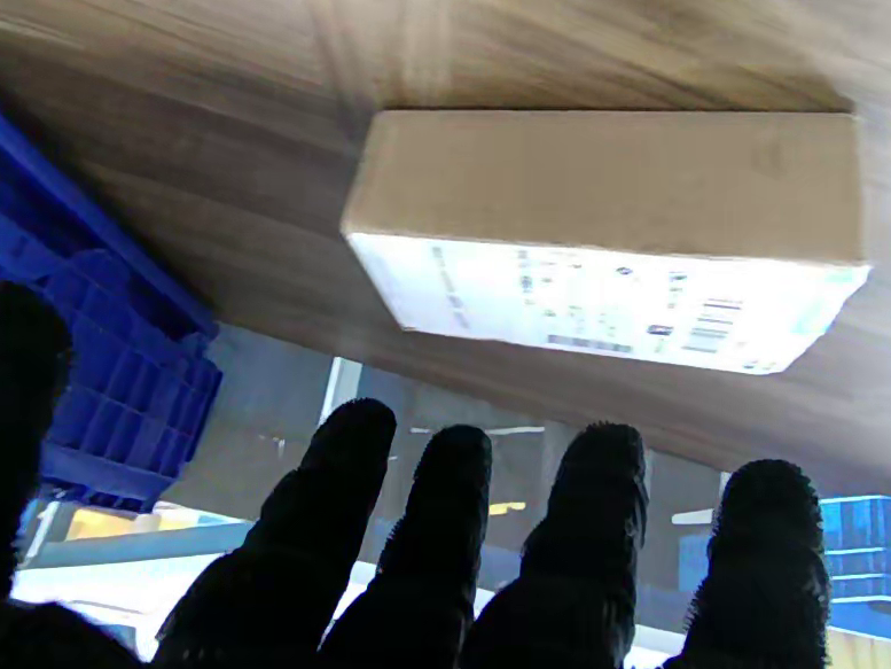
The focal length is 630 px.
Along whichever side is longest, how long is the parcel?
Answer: 12.9 cm
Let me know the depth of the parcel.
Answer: 16.0 cm
